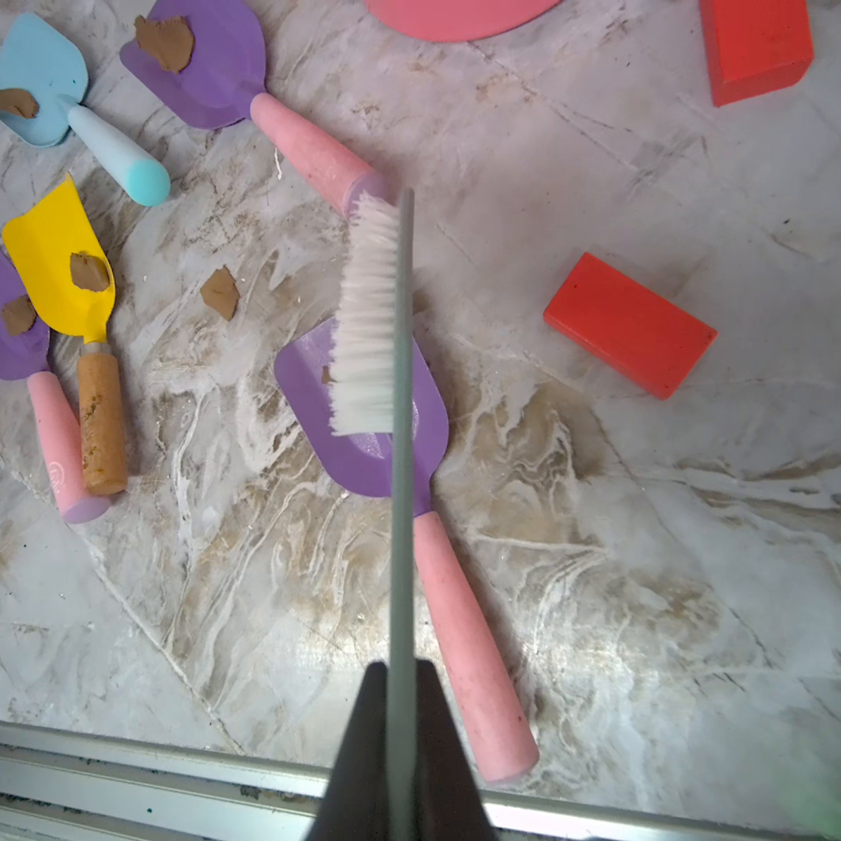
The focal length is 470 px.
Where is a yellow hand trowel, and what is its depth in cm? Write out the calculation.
Location: (48, 237)
Endpoints: (39, 202), (126, 462)
Apparent span = sqrt((126 - 39)^2 + (462 - 202)^2) = 274 px
Real span ≈ 17.7 cm
Depth = focal length * real span / apparent span = 470 * 17.7 / 274 = 30.4 cm
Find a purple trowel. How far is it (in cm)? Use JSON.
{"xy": [11, 357], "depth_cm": 33.0}
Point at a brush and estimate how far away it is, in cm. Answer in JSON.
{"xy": [371, 354], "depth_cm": 11.6}
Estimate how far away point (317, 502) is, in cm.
25.1
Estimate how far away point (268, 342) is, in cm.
26.7
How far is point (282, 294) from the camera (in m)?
0.266
